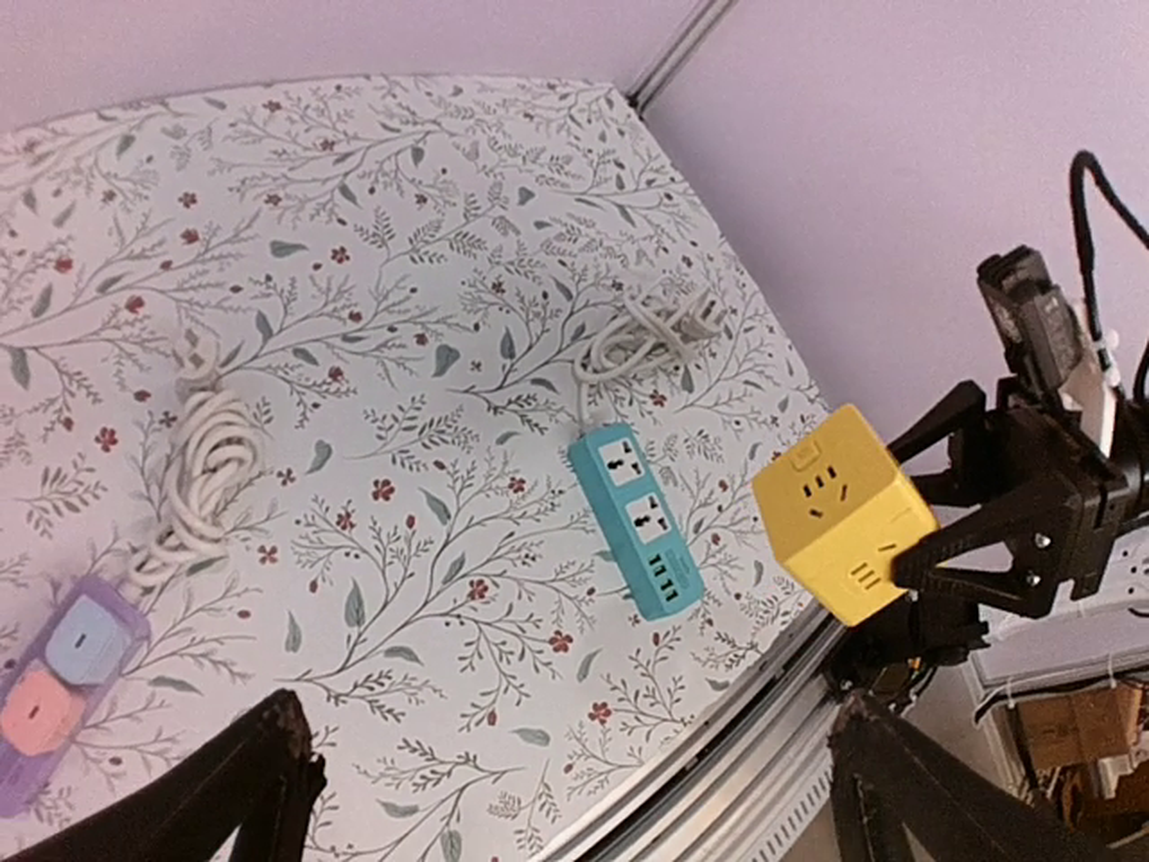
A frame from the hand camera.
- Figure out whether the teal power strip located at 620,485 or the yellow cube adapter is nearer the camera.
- The yellow cube adapter.
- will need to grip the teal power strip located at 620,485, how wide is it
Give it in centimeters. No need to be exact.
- 6 centimeters.
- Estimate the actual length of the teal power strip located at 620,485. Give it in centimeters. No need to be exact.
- 16 centimeters.
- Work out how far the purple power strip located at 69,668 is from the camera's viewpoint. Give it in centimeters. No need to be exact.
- 21 centimeters.
